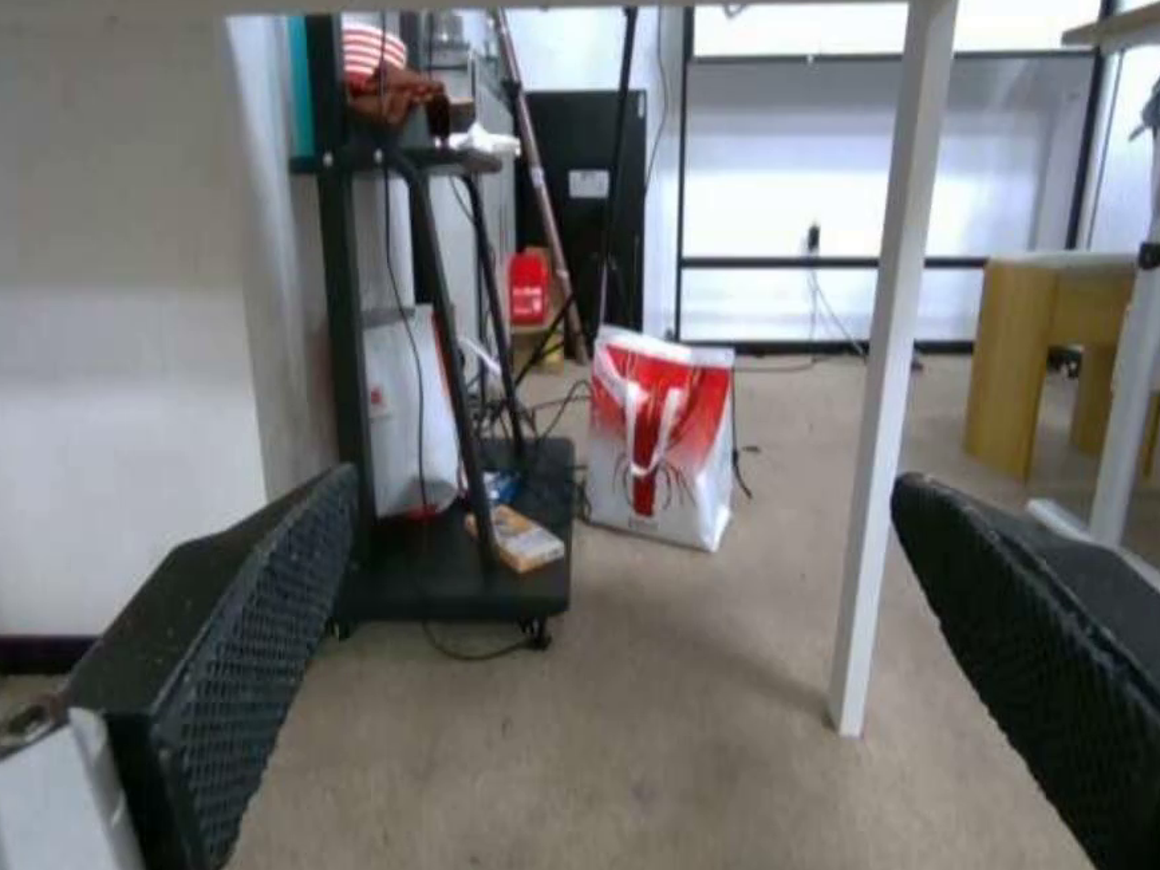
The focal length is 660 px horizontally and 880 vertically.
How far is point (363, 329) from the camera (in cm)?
110.0
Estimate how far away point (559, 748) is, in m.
0.867
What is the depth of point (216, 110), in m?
0.823
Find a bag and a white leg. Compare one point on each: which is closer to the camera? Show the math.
Bag: at (659, 467), depth ≈ 132.4 cm
White leg: at (932, 15), depth ≈ 65.6 cm
Compare the depths: 65.6 < 132.4
Answer: white leg
